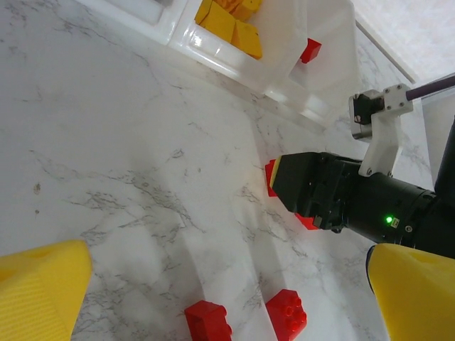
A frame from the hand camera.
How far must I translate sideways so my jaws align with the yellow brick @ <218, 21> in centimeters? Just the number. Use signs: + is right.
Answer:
-1.4
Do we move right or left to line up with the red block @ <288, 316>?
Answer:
right
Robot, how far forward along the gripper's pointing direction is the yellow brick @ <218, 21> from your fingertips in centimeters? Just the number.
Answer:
25.9
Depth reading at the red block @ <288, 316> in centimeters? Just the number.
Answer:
27.5
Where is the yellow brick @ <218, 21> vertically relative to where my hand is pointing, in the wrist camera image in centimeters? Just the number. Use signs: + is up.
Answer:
6.5
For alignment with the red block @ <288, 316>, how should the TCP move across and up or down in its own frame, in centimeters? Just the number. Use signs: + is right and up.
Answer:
(5.9, -19.1)
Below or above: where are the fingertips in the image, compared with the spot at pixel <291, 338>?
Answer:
above
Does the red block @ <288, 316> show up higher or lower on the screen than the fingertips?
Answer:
lower
